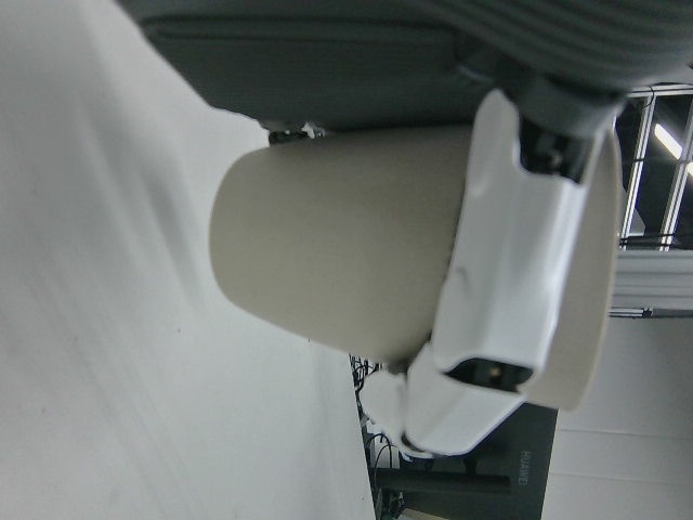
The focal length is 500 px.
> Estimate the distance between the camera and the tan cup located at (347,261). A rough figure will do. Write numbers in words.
Eleven centimetres.
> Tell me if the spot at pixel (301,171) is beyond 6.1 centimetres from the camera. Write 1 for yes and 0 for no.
1
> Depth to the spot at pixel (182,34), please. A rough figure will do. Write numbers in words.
Eight centimetres.
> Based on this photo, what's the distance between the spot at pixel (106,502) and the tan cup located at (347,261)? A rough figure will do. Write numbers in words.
Twenty-two centimetres.
